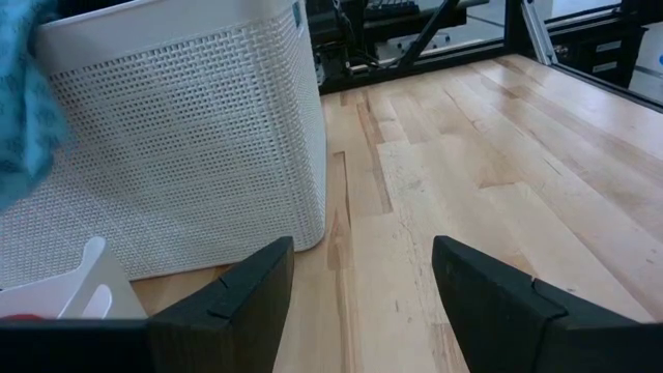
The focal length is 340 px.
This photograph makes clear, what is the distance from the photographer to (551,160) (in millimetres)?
351

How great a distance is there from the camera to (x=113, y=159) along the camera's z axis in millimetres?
262

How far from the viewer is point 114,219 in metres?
0.29

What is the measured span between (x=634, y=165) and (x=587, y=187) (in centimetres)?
5.9

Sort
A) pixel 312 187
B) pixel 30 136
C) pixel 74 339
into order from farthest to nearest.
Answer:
pixel 312 187, pixel 30 136, pixel 74 339

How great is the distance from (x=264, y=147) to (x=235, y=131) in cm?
2.5

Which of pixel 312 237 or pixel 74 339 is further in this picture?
pixel 312 237

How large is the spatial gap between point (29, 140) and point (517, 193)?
377 millimetres

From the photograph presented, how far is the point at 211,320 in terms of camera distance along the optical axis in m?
0.06

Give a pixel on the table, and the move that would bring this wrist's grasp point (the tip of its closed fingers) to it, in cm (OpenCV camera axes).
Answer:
(497, 166), offset (16.7, -4.5, 25.3)

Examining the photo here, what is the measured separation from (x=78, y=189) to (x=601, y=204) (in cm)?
44.2

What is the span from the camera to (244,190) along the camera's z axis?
11.09 inches

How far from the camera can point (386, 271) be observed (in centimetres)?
27.2

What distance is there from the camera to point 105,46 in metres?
0.22

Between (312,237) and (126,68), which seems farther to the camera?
(312,237)

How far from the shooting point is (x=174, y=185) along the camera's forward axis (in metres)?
0.28

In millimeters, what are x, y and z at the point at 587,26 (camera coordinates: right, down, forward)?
(505, -326, 661)

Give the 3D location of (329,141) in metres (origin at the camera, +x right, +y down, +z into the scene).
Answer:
(-0.007, -0.074, 0.511)
